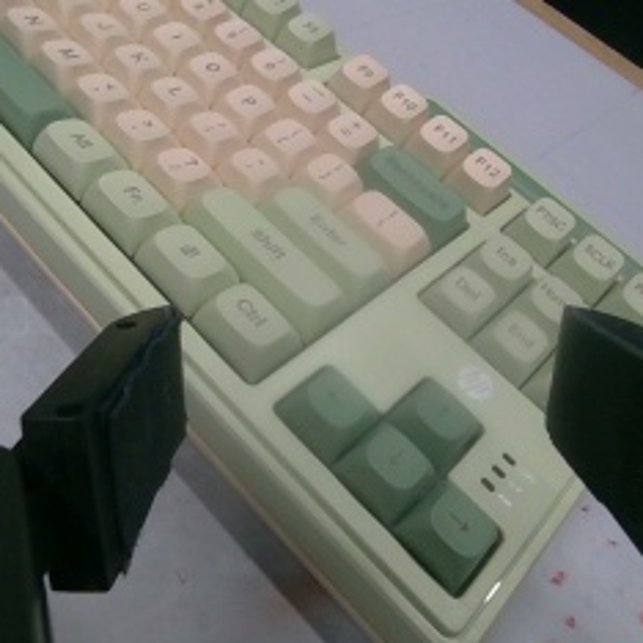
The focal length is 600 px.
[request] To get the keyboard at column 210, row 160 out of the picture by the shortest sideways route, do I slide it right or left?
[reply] left
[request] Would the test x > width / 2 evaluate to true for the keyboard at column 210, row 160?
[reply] no
